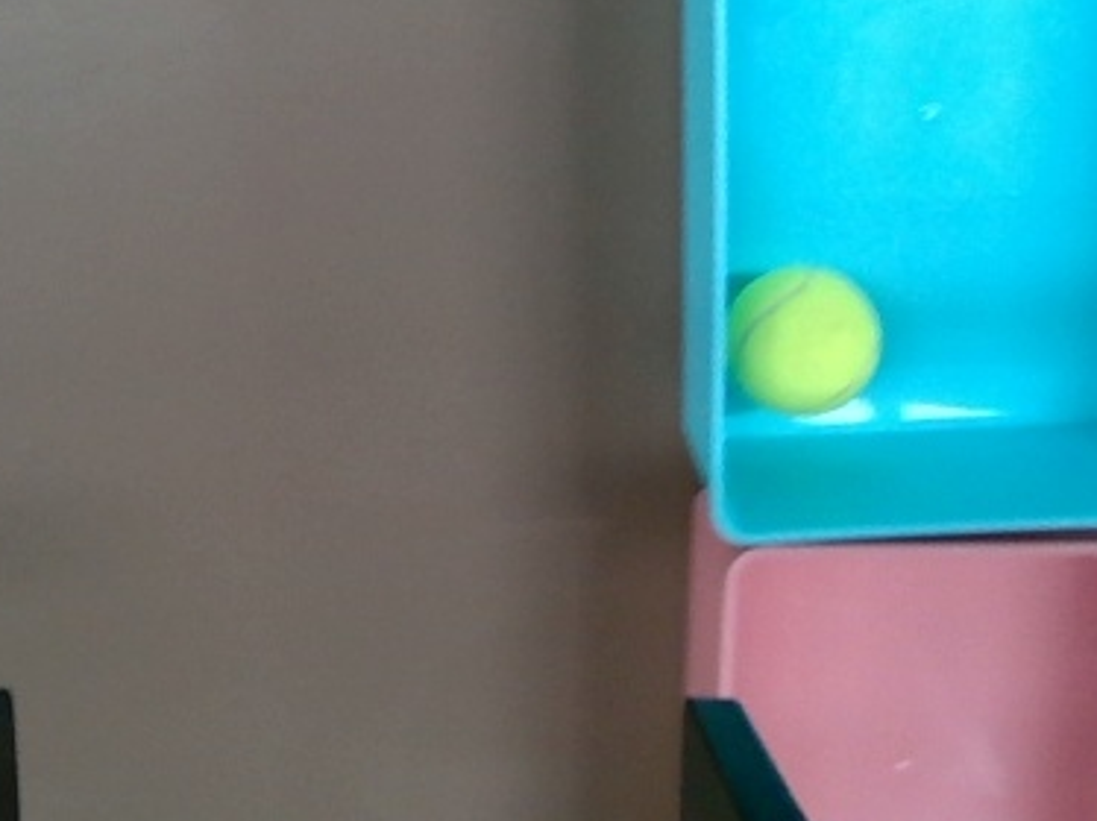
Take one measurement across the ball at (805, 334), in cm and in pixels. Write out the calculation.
True size ~ 6.4 cm
Edges: (805, 268), (805, 417)
Size in the image = 417 - 268 = 149 px
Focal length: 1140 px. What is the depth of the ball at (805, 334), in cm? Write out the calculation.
Depth = focal length * true size / size in the image = 1140 * 6.4 / 149 = 49.0 cm
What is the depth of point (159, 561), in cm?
56.0
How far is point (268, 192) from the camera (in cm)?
52.2
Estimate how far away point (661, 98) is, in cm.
51.3
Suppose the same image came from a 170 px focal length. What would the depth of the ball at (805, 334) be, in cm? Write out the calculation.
Depth = focal length * true size / size in the image = 170 * 6.4 / 149 = 7.3 cm
